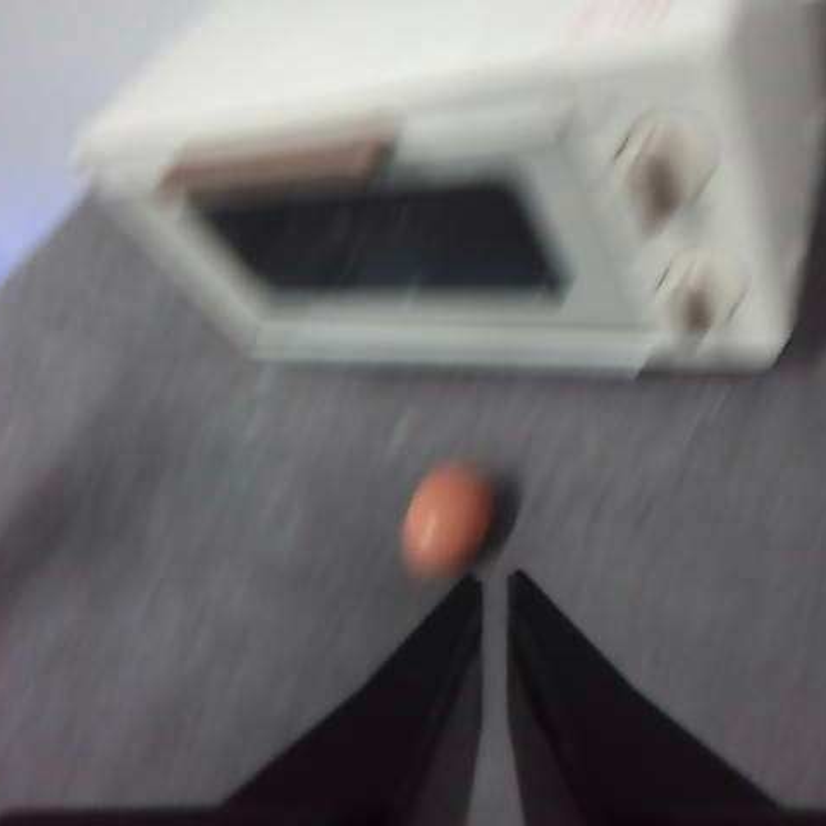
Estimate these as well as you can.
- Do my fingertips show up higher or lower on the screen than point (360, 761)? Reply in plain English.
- In the picture, the fingertips appear higher than point (360, 761).
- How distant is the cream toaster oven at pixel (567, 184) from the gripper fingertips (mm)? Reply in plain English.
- 251 mm away.
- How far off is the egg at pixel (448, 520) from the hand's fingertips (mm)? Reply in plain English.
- About 262 mm from the egg at pixel (448, 520).
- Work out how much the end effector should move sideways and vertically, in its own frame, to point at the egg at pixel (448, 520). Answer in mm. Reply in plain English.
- Move 21 mm to the left and 118 mm down.
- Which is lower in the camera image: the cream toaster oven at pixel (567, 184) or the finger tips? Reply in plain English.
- The finger tips are lower in the camera image.
